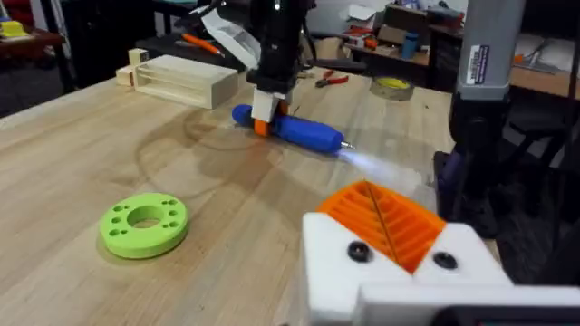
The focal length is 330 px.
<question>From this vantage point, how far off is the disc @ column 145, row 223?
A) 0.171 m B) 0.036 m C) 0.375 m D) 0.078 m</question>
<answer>C)</answer>
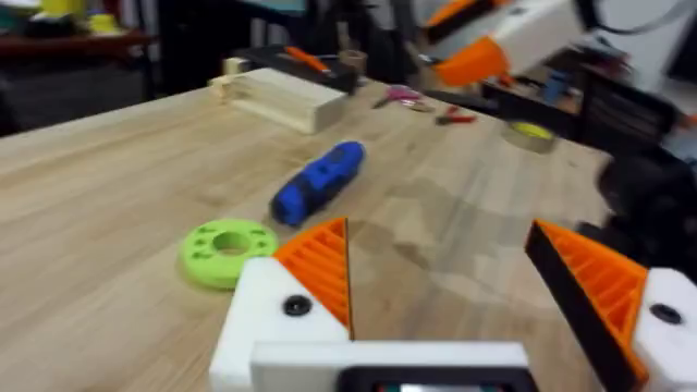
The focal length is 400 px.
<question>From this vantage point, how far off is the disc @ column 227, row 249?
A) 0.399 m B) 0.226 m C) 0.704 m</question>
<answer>A)</answer>
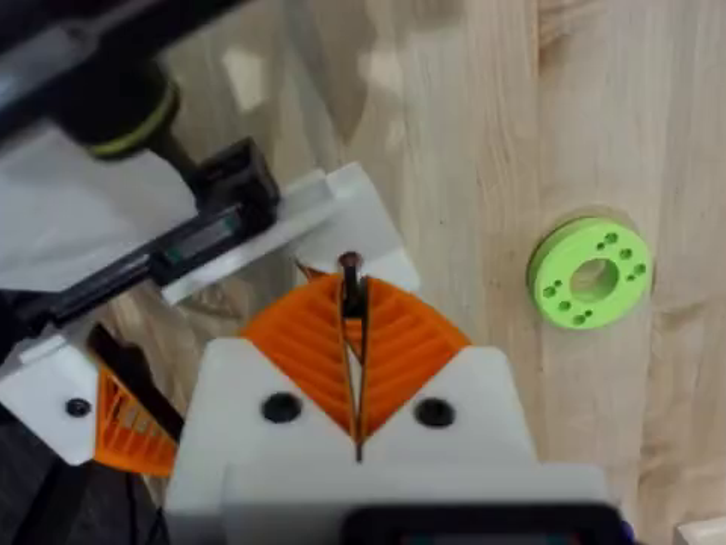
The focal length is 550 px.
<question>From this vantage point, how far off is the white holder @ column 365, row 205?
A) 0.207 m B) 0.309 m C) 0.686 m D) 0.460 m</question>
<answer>A)</answer>
